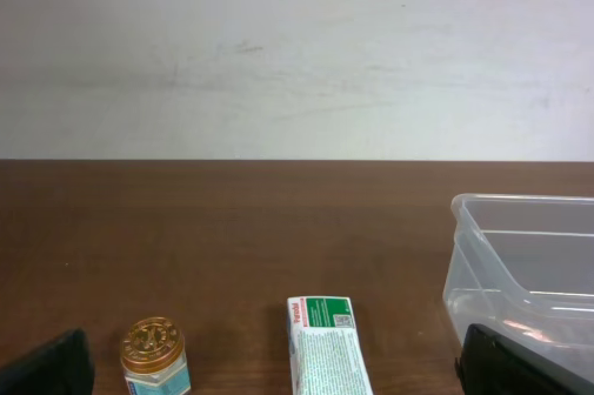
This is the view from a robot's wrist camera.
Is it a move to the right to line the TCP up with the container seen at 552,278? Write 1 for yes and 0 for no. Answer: 1
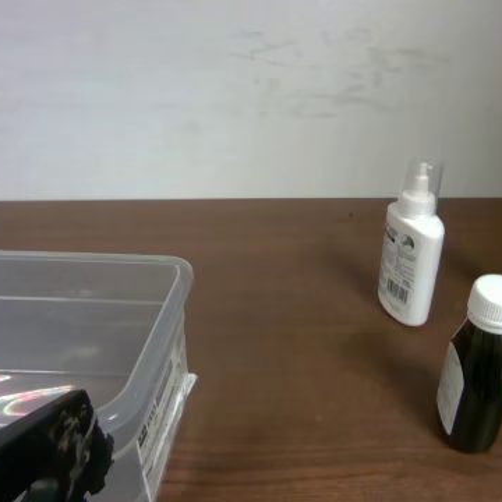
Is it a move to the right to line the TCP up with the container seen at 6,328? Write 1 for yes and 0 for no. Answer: 0
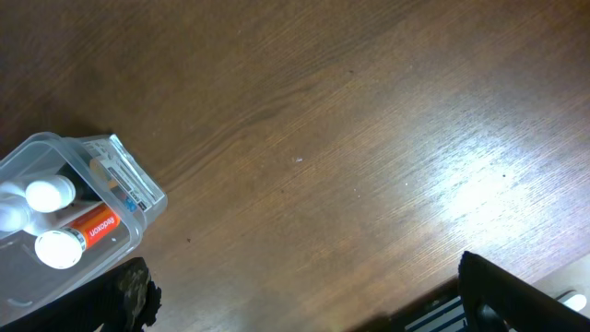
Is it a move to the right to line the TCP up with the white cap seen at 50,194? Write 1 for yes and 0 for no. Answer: 0
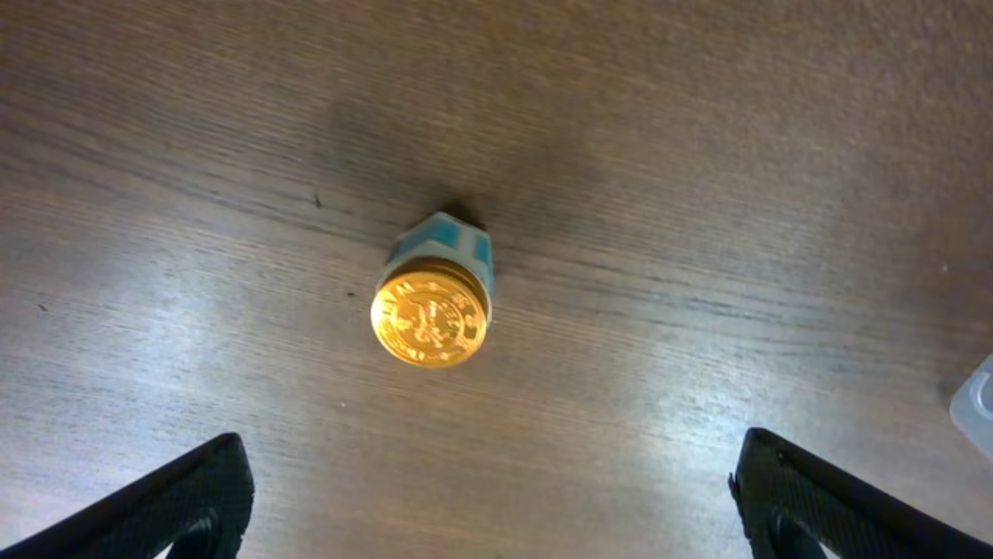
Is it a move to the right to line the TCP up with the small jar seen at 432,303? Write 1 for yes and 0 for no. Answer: 0
